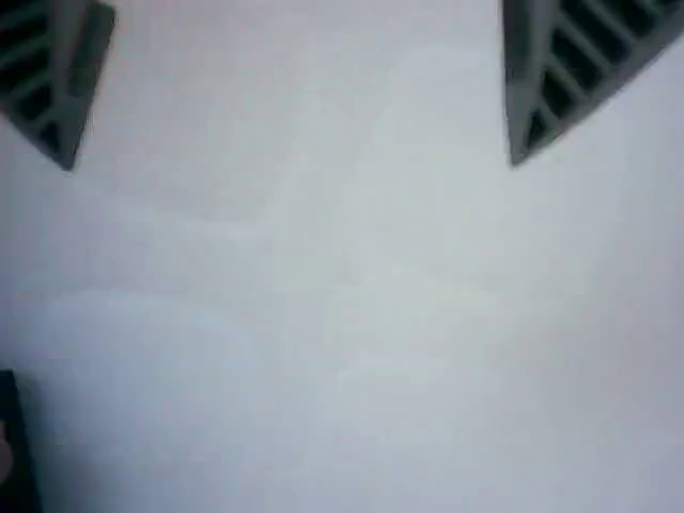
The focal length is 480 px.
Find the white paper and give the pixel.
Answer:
(353,321)

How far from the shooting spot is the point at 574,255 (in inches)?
9.65

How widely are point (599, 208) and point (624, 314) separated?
0.179 ft

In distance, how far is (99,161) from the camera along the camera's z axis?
24.5cm

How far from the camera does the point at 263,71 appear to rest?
9.97 inches

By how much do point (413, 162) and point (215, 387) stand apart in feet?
0.489

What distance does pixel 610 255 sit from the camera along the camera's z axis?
0.805 feet

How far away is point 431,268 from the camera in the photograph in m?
0.242

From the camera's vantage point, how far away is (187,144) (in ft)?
0.813

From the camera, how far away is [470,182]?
24.8 centimetres

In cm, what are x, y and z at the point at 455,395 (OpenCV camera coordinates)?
(5.5, 6.8, 23.5)

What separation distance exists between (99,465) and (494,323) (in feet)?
0.657

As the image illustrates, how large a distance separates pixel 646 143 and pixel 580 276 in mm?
79

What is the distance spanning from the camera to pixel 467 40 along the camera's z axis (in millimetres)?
257

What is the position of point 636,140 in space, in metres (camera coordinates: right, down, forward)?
(0.154, -0.060, 0.252)
